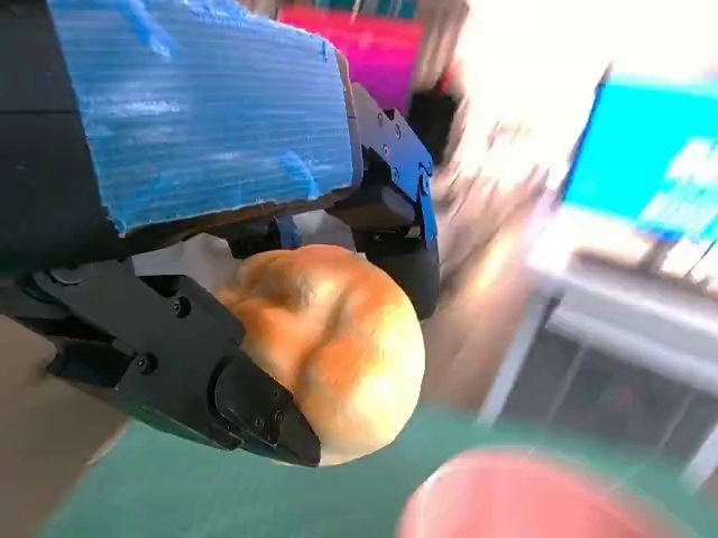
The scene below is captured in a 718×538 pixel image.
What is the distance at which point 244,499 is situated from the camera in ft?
1.11

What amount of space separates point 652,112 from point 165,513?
124.5 cm

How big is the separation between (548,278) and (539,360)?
355 mm

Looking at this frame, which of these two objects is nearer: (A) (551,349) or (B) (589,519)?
(B) (589,519)

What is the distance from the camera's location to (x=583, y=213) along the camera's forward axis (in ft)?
3.78

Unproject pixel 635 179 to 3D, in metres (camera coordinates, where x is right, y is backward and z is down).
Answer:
(0.691, -1.085, -0.229)

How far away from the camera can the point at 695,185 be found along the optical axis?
1035 mm

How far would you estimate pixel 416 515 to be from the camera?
0.28m

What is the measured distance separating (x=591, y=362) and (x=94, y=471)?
4.153ft

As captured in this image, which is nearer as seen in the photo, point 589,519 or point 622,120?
point 589,519

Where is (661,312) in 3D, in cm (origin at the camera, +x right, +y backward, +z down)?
(67.4, -96.7, 8.9)

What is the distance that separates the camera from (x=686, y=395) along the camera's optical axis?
1160 mm

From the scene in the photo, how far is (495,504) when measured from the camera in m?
0.32

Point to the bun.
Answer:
[331,342]

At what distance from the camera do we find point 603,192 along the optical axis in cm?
112.1

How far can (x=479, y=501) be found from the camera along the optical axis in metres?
0.32

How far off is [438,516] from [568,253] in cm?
105.8

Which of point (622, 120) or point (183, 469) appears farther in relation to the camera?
point (622, 120)
